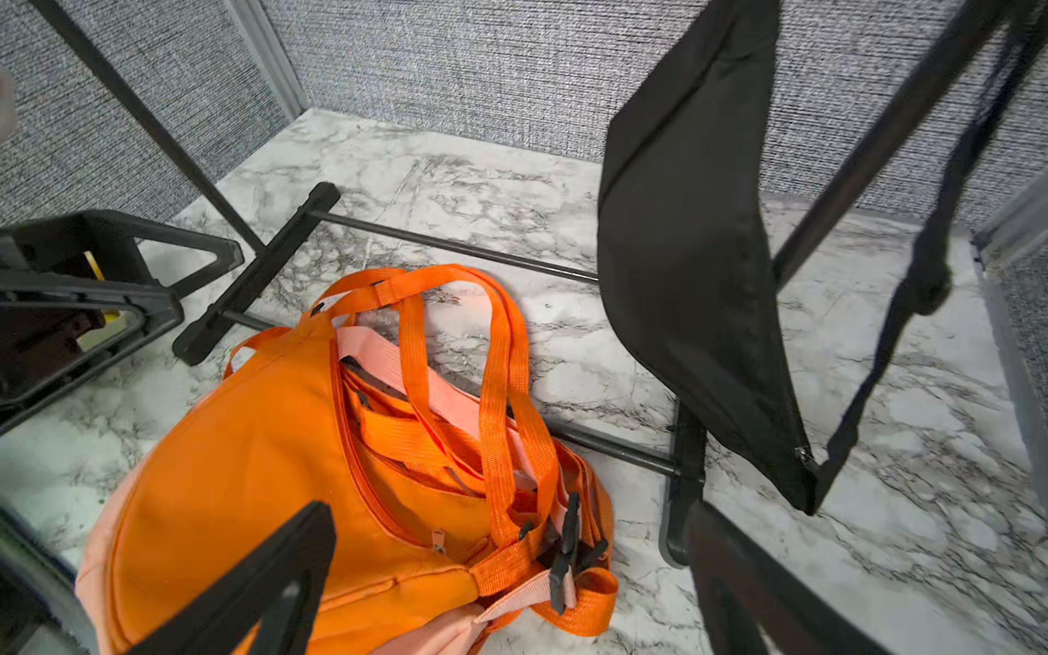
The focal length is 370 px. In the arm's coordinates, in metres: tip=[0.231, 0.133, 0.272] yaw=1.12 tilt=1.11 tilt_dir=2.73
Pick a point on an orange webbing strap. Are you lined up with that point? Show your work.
Orange webbing strap: pixel (274, 333)
Where the gripper would land if lowered vertically: (532, 580)
Offset right in the image ≈ -0.292 m
Offset up in the image ≈ 0.222 m
Image right, in the arm's axes = (cos(yaw), sin(yaw)) = (cos(1.12), sin(1.12)) = (0.436, 0.900)
Image up, in the arm's axes = (-sin(yaw), cos(yaw)) = (-0.900, 0.436)
Move = offset right · image right + offset up · image up = -0.292 · (0.436, 0.900) + 0.222 · (-0.900, 0.436) = (-0.327, -0.166) m
Target = tip + move = (0.231, 0.133) + (-0.327, -0.166) = (-0.096, -0.033) m
Length of the move = √((-0.327)² + (-0.166)²) = 0.367 m
Lined up (within 0.02 m)? 0.367 ≥ 0.02, so no
